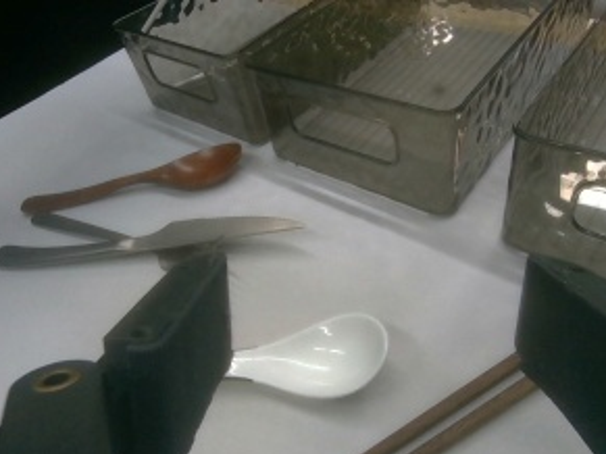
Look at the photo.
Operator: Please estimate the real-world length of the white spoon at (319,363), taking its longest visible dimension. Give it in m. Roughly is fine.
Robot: I'd say 0.07 metres.
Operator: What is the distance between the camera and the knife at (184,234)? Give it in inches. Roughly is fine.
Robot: The knife at (184,234) sits about 12 inches away.
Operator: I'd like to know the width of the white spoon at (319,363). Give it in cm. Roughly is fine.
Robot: About 3 centimetres.
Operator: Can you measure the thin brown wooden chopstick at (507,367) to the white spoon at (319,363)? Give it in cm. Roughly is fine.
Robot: About 9 centimetres, straight-line.
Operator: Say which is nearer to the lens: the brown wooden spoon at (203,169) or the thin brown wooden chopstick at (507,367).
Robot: Going with the thin brown wooden chopstick.
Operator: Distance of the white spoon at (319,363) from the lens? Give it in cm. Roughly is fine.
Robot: 23 centimetres or so.
